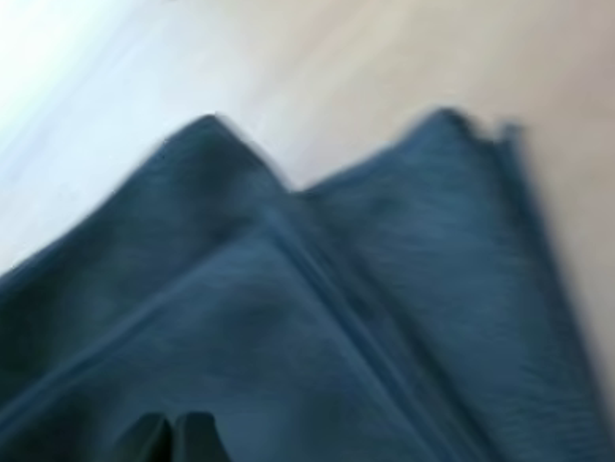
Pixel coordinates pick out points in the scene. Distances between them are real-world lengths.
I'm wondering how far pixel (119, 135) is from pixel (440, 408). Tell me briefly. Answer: ~18.5 centimeters
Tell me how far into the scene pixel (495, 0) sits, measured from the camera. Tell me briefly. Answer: Approximately 20.9 centimeters.
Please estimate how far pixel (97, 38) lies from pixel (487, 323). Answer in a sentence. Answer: It's about 24.2 centimeters.
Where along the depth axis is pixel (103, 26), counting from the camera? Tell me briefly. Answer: About 30.3 centimeters from the camera.
